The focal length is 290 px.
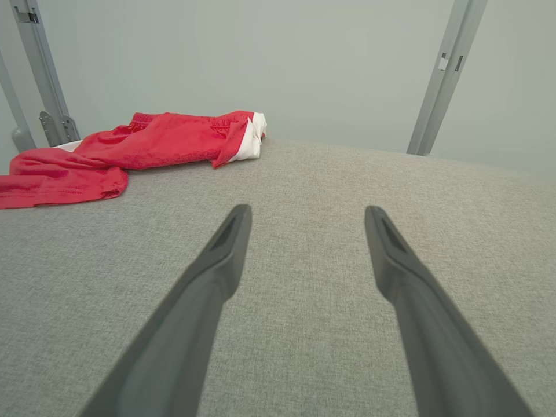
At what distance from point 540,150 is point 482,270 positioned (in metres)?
0.749

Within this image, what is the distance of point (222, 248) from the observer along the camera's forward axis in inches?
3.31

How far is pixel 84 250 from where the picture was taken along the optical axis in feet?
0.808

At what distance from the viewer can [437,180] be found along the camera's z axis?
0.366 metres

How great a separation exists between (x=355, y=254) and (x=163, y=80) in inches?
28.10

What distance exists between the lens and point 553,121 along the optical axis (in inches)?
25.91

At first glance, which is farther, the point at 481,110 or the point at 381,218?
the point at 481,110

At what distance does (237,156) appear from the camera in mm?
360

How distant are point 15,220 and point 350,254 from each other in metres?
0.319

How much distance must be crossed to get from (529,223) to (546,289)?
0.345ft

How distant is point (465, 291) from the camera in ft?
0.725

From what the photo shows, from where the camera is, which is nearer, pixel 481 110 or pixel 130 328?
pixel 130 328

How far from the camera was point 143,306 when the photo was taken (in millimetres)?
208

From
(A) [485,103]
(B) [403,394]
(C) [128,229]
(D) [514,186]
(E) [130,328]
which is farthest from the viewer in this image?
(A) [485,103]

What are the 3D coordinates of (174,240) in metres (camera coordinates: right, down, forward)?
(-0.091, 0.028, 0.256)

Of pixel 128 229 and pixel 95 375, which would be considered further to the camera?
pixel 128 229

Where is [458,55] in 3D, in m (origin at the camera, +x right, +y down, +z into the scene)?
(0.426, -0.361, 0.614)

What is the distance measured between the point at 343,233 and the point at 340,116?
0.540 m

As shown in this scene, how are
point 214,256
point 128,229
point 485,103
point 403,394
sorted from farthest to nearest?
point 485,103
point 128,229
point 403,394
point 214,256

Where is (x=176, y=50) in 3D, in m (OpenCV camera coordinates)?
(-0.248, -0.389, 0.690)

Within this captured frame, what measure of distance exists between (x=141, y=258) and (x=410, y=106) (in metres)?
0.704

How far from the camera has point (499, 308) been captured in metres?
0.209

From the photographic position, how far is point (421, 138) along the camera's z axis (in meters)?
0.731
